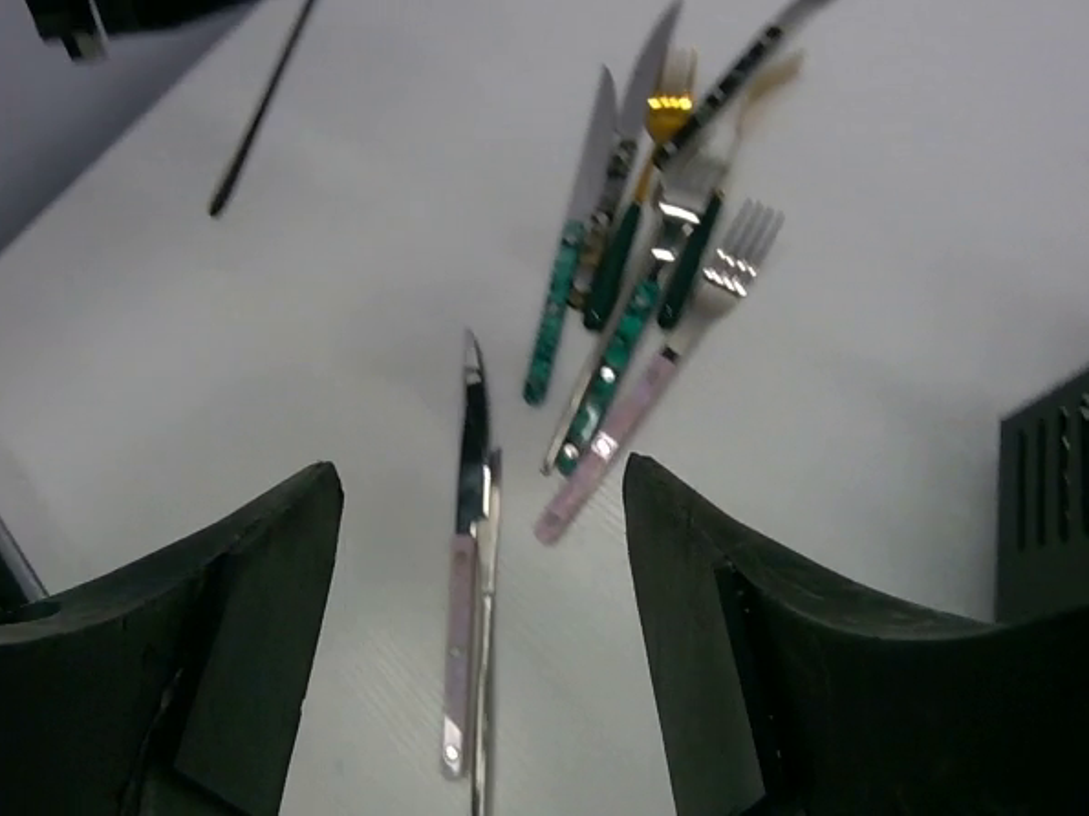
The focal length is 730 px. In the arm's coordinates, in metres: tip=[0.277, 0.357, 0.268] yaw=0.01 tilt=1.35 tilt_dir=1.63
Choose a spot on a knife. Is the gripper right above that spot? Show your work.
Knife: at (599, 139)
Going straight down, the gripper lands at: (619, 630)
Error right in the image: about 0.015 m (measured in the arm's xy plane; from this camera angle, the point appears left of the landing spot)
Error up in the image: about 0.288 m
Image right, in the arm's axes = (cos(yaw), sin(yaw)) = (cos(0.01), sin(0.01)) = (1.000, 0.010)
Image up, in the arm's axes = (-sin(yaw), cos(yaw)) = (-0.010, 1.000)
Move = error right * image right + error up * image up = 0.015 * (1.000, 0.010) + 0.288 * (-0.010, 1.000) = (0.012, 0.288) m
New position = tip + move = (0.277, 0.357) + (0.012, 0.288) = (0.289, 0.645) m
Distance to move = sqrt(0.012^2 + 0.288^2) = 0.288 m
Lined up (within 0.02 m)? 0.288 >= 0.02, so no
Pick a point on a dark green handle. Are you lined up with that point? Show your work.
Dark green handle: at (689, 262)
Going straight down, the gripper lands at: (619, 630)
Error right in the image: about 0.057 m
Error up in the image: about 0.186 m
Image right, in the arm's axes = (cos(yaw), sin(yaw)) = (cos(0.01), sin(0.01)) = (1.000, 0.010)
Image up, in the arm's axes = (-sin(yaw), cos(yaw)) = (-0.010, 1.000)
Move = error right * image right + error up * image up = 0.057 * (1.000, 0.010) + 0.186 * (-0.010, 1.000) = (0.055, 0.187) m
New position = tip + move = (0.277, 0.357) + (0.055, 0.187) = (0.332, 0.544) m
Distance to move = sqrt(0.055^2 + 0.187^2) = 0.195 m
Lined up (within 0.02 m)? 0.195 >= 0.02, so no
